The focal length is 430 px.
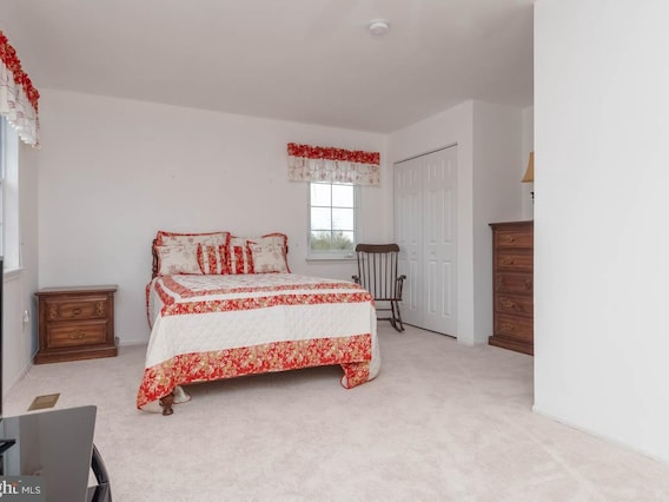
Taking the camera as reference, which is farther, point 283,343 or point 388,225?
point 388,225

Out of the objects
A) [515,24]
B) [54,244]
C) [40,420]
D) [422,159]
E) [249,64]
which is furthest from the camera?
[422,159]

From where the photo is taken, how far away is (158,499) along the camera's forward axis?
1.67 meters

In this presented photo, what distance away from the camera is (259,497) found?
1675 mm

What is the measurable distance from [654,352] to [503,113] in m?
3.10

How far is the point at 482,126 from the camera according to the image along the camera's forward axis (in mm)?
4277

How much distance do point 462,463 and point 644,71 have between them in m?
1.97

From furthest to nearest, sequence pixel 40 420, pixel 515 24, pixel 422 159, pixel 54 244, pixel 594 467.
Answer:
pixel 422 159, pixel 54 244, pixel 515 24, pixel 594 467, pixel 40 420

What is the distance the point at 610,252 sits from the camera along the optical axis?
2.13m

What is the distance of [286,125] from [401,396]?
11.2 ft

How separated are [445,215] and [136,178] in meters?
3.18

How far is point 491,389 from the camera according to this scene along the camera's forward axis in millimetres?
2901

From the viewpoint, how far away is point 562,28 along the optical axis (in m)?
2.36

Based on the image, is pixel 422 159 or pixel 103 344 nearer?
pixel 103 344

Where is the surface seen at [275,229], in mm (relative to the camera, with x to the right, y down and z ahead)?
(-674, -247, 4949)

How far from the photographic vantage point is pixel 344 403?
2.68 m

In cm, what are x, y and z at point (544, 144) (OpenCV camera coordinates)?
(120, -61, 246)

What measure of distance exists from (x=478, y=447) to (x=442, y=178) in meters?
3.15

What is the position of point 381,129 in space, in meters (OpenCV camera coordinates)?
(0.57, -1.48, 5.28)

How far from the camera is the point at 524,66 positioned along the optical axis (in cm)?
346

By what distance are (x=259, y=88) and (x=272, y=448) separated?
3069 mm

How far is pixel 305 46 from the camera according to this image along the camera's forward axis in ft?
10.2

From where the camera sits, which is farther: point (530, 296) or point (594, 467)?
point (530, 296)
